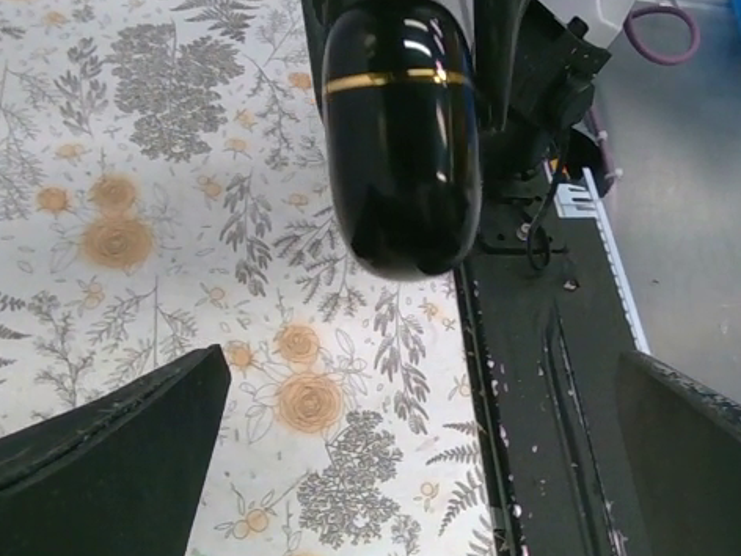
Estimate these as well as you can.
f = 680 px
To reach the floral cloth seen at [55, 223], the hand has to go left.
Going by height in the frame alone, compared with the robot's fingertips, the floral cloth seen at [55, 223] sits higher.
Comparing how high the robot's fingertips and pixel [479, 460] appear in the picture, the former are higher.
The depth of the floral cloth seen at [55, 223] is 0.452 m.
